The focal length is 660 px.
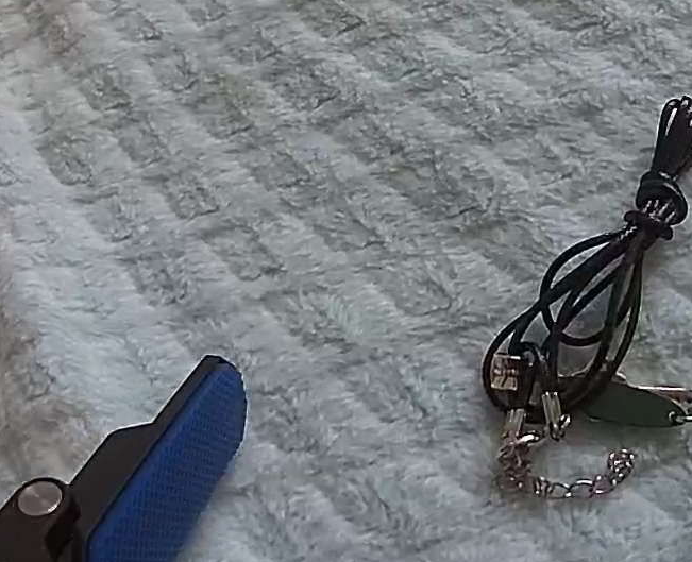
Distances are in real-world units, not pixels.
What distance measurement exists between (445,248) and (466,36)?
0.177 feet

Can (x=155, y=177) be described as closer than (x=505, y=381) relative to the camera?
No

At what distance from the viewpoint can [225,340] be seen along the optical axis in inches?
5.23

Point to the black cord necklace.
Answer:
[598, 284]

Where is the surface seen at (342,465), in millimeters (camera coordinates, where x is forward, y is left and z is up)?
(119, 2, -35)

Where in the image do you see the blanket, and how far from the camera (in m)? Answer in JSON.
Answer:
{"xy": [189, 54], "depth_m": 0.162}

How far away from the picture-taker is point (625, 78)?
0.133 m

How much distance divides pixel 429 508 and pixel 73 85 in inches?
5.58

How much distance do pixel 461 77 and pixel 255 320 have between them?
7.1 cm

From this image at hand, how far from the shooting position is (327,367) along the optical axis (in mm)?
127

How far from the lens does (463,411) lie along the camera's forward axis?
4.66 inches

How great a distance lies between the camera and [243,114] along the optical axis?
0.151 m

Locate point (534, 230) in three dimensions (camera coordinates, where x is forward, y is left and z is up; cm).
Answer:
(12.6, -3.7, 1.0)

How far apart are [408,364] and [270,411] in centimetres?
2.9

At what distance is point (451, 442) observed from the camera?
117mm

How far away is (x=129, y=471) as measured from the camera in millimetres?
90

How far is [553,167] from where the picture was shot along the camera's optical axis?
0.129 meters

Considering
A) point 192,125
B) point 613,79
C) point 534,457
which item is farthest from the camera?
point 192,125
